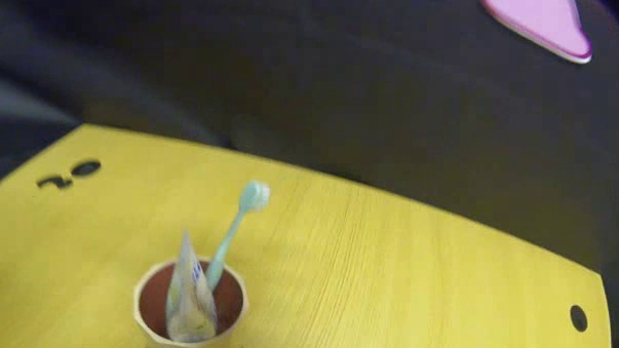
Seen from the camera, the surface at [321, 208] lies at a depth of 43.1 cm.
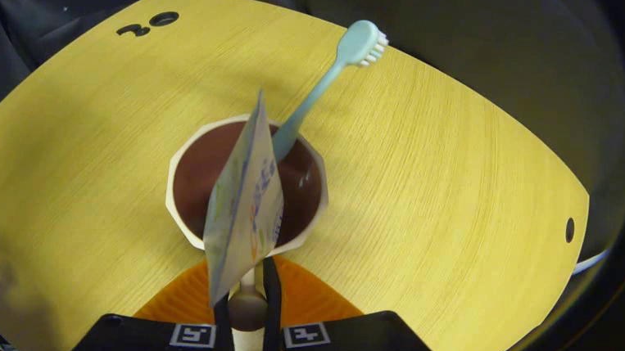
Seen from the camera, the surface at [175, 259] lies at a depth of 18.6 cm.
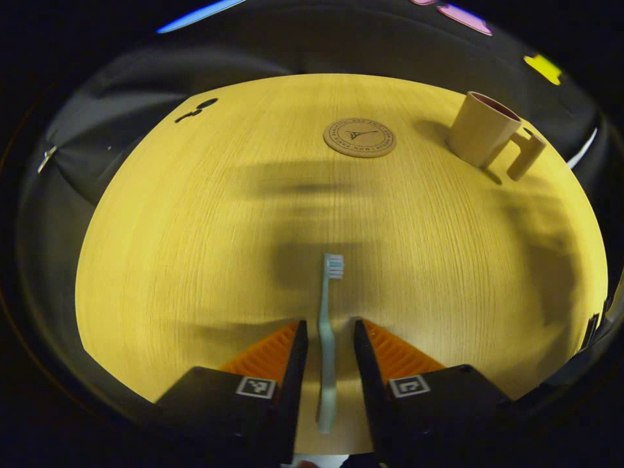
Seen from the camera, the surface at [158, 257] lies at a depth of 17.7 cm.
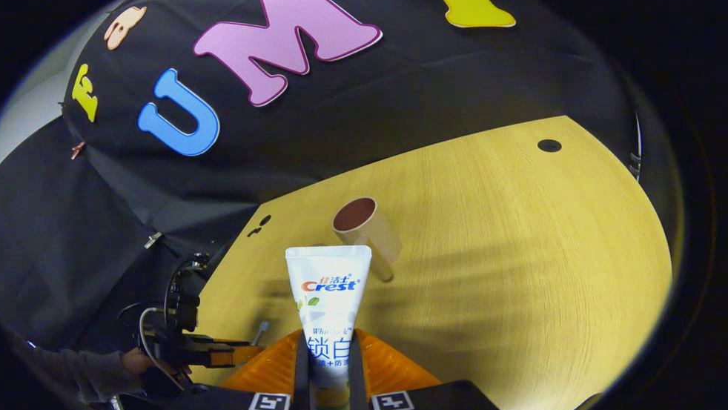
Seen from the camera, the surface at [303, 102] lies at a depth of 49.9 cm.
